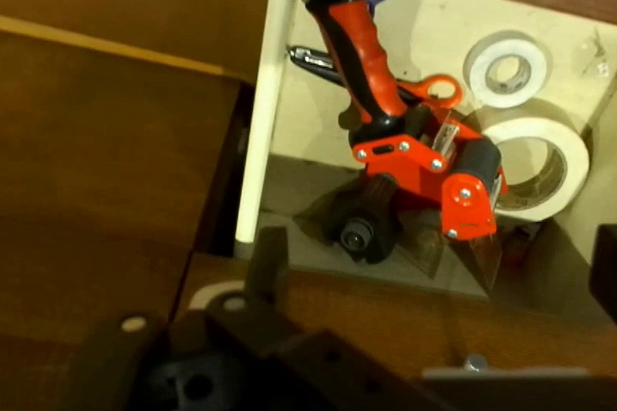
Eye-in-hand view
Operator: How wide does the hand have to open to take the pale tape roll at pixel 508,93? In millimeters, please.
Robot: 61 mm
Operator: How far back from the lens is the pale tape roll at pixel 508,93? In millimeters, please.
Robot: 463 mm
